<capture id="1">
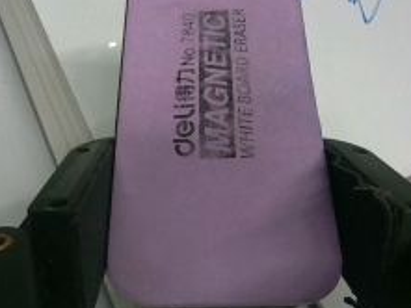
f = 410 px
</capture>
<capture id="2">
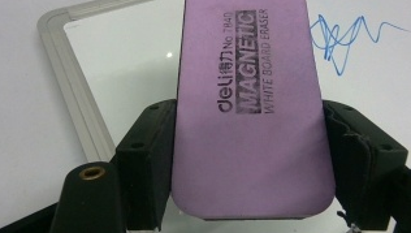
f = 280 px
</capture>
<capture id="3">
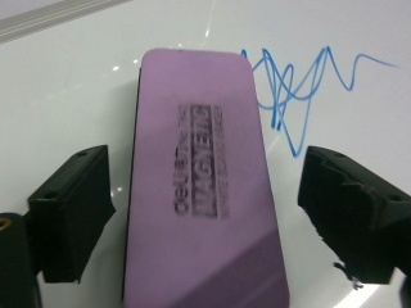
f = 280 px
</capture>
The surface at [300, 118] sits 15.9 cm from the camera.
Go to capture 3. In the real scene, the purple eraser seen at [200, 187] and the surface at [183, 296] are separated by 3.0 cm, point to point.
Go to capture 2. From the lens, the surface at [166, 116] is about 9.2 cm away.
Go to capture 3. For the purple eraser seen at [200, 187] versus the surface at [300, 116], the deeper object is the surface at [300, 116].
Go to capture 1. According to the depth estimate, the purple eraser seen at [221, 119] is 10.0 cm from the camera.
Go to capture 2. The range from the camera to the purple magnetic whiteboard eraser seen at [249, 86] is 9.9 cm.
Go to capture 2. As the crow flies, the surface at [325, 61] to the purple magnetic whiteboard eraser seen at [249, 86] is 15.7 cm.
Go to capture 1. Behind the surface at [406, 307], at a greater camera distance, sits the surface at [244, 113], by 2.2 cm.
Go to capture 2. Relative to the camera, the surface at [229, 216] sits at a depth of 8.6 cm.
